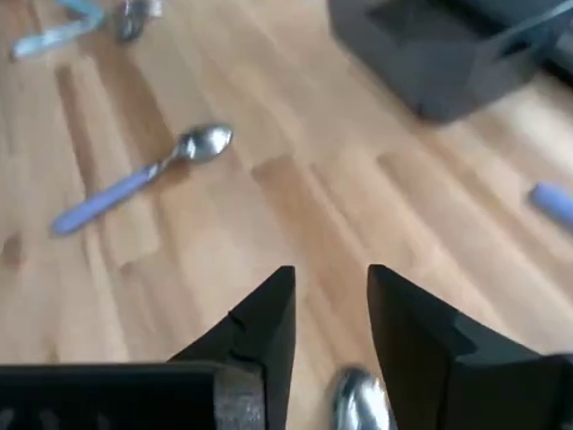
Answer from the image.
- Give the depth of the spoon bowl near x=359, y=400 relative to the camera. I need it in cm.
- roughly 22.9 cm
